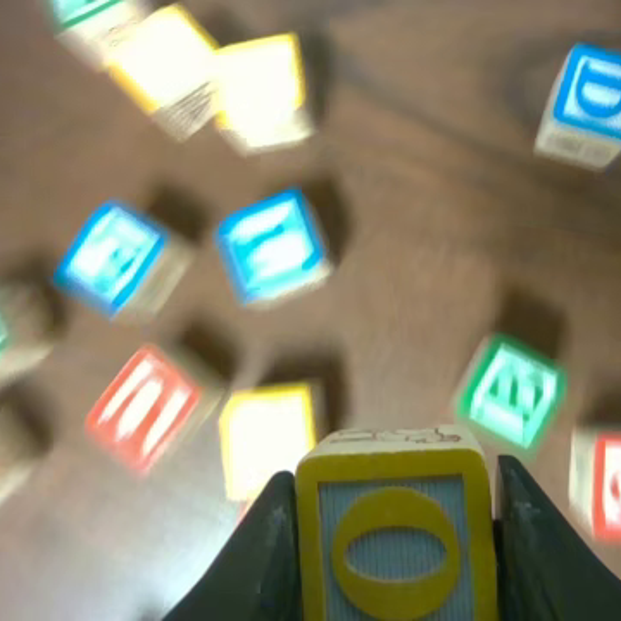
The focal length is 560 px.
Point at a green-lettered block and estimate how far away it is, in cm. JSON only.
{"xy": [513, 388], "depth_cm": 19.3}
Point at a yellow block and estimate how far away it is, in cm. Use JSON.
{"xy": [387, 482], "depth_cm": 8.4}
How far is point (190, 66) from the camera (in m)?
0.211
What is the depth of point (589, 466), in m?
0.193
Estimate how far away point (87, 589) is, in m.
0.231
